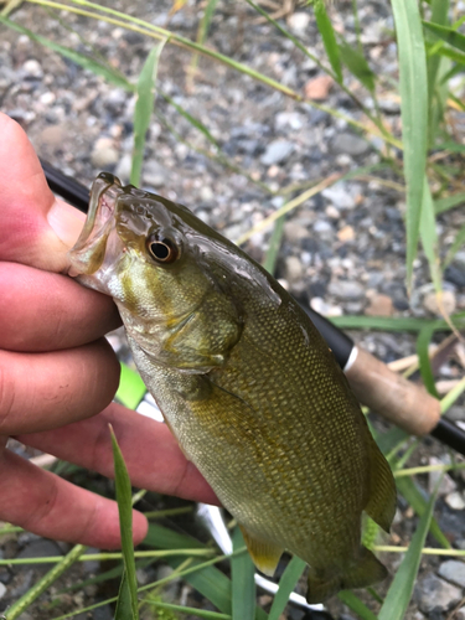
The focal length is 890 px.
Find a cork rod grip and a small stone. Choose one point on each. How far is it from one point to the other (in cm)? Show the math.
Cork rod grip: pixel (392, 394), depth ≈ 41.3 cm
Small stone: pixel (346, 290), depth ≈ 52.8 cm
Gap in the image plane ≈ 5.1 cm
Depth gap = 52.8 - 41.3 = 11.5 cm
Straight-line distance = sqrt(gap in the image plane^2 + depth gap^2) = sqrt(5.1^2 + 11.5^2) = 12.6 cm
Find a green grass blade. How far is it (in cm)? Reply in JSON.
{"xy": [144, 109], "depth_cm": 38.1}
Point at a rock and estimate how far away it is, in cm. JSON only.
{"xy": [350, 145], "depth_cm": 58.9}
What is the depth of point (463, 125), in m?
0.576
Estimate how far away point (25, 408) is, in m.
0.325
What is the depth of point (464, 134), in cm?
57.2
